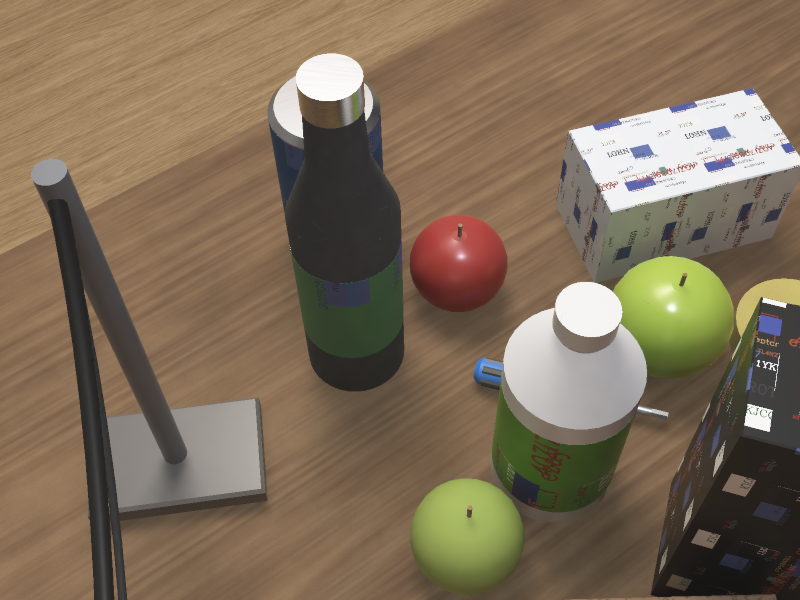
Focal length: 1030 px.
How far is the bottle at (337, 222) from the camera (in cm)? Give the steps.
Physical size ≈ 5.8 cm
Edges: (286, 224), (400, 220)
Size in the image = √((400 − 286)² + (224 − 220)²) = 114 px
Distance = focal length × physical size ÷ size in the image = 1030 × 5.8 ÷ 114 = 52.4 cm
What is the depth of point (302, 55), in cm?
192.4
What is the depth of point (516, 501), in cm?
57.5
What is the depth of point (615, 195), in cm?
61.6
